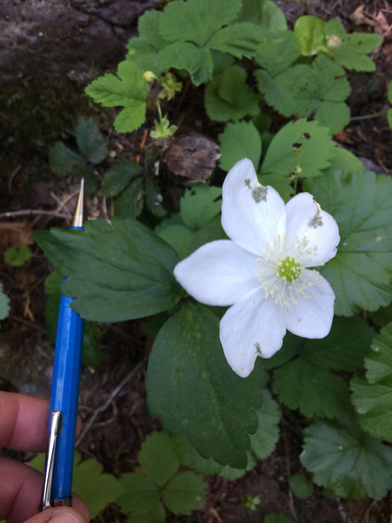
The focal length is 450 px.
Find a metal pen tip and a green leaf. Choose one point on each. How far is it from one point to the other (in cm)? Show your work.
Metal pen tip: pixel (79, 207), depth: about 18.4 cm
Green leaf: pixel (202, 387), depth: about 17.0 cm
Gap across the image: about 8.6 cm
Depth gap = 18.4 - 17.0 = 1.4 cm
Total distance = sqrt(gap across the image^2 + depth gap^2) = sqrt(8.6^2 + 1.4^2) = 8.7 cm
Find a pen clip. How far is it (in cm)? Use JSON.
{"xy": [50, 458], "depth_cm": 16.4}
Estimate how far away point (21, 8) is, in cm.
21.6
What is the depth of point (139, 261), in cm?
17.4
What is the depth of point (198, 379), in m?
0.170
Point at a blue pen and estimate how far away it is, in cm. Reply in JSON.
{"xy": [64, 399], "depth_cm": 17.2}
